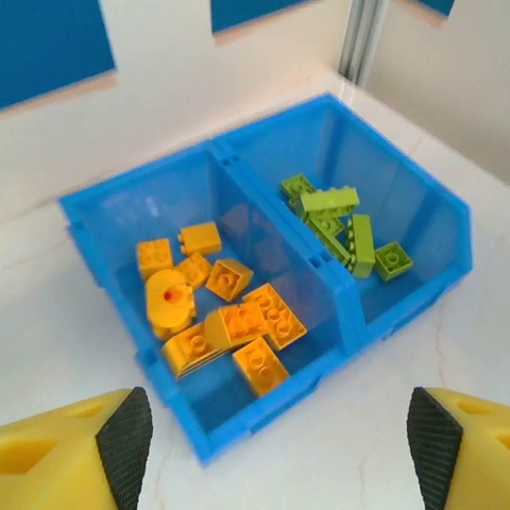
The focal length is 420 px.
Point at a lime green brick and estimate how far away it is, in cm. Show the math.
Pixel: (333, 202)
Edge pixels: (299, 207), (358, 199)
Apparent span = √((358 - 299)² + (207 - 199)²) = 60 px
Physical span ≈ 6.6 cm
Distance from the camera = focal length × physical span / apparent span = 420 × 6.6 / 60 = 46.2 cm
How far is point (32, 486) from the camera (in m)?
0.056
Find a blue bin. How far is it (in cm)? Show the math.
Pixel: (224, 180)
Edge pixels: (213, 140), (348, 358)
Apparent span = √((348 - 213)² + (358 - 140)²) = 256 px
Physical span ≈ 24.0 cm
Distance from the camera = focal length × physical span / apparent span = 420 × 24.0 / 256 = 39.4 cm
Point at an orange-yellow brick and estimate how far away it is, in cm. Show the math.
Pixel: (284, 326)
Edge pixels: (258, 288), (291, 341)
Apparent span = √((291 - 258)² + (341 - 288)²) = 62 px
Physical span ≈ 6.1 cm
Distance from the camera = focal length × physical span / apparent span = 420 × 6.1 / 62 = 41.3 cm
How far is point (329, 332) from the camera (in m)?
0.355
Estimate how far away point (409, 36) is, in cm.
61.6
